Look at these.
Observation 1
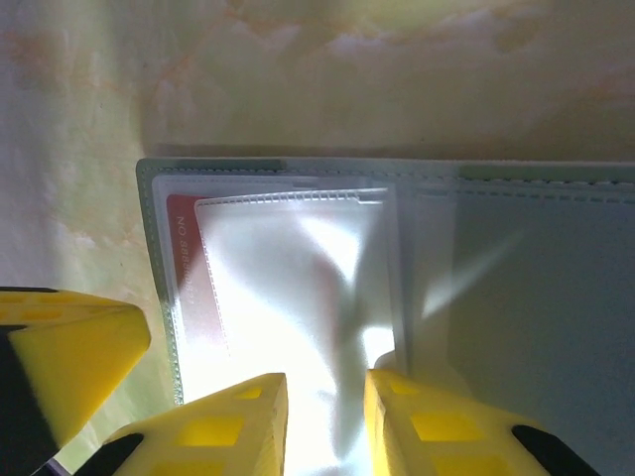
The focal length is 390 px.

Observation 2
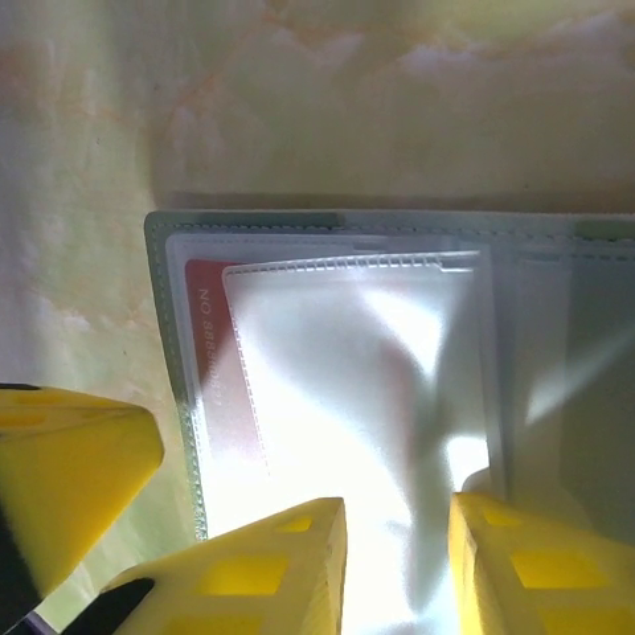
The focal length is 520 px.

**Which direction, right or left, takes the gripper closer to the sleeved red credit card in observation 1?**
left

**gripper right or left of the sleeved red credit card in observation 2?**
right

